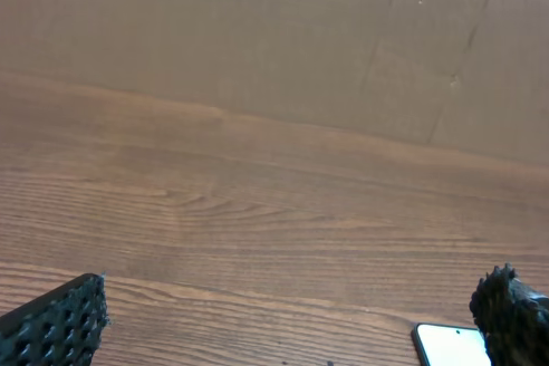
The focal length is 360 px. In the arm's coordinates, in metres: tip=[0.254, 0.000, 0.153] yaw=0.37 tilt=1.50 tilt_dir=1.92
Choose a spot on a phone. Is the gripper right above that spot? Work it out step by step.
Phone: pixel (450, 345)
Spot straight below the gripper: below the picture
Offset right in the picture ≈ 0.171 m
Offset up in the picture ≈ 0.110 m
Picture right, in the arm's axes = (cos(yaw), sin(yaw)) = (cos(0.37), sin(0.37)) = (0.932, 0.362)
Picture up, in the arm's axes = (-sin(yaw), cos(yaw)) = (-0.362, 0.932)
Move = offset right × picture right + offset up × picture up = 0.171 × (0.932, 0.362) + 0.110 × (-0.362, 0.932) = (0.120, 0.164) m
Goal = tip + move = (0.254, 0.000) + (0.120, 0.164) = (0.374, 0.164) m
Length of the move = √(0.120² + 0.164²) = 0.203 m
Lined up (within 0.02 m)? 0.203 ≥ 0.02, so no
